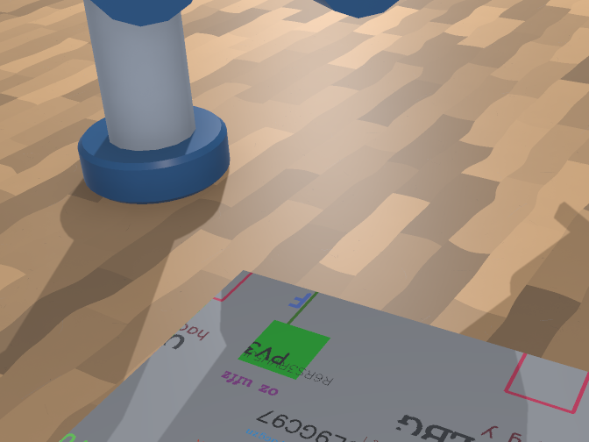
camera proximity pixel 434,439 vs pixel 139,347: Pixel 434,439
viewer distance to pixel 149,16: 23 inches
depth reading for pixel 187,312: 21 inches
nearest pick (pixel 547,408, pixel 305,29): Pixel 547,408
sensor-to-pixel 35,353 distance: 20 inches
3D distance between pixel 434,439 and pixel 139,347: 8 inches
